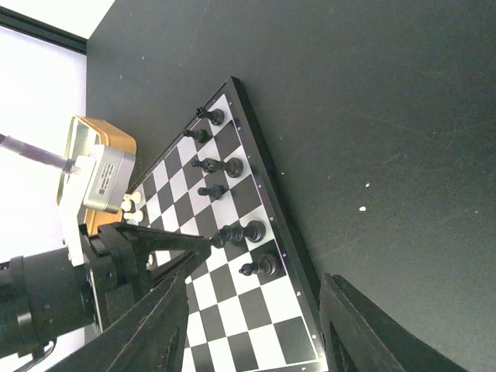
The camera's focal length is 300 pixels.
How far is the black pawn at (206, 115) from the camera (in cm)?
30.0
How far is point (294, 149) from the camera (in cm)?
26.5
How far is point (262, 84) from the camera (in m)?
0.298
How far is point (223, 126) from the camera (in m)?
0.310
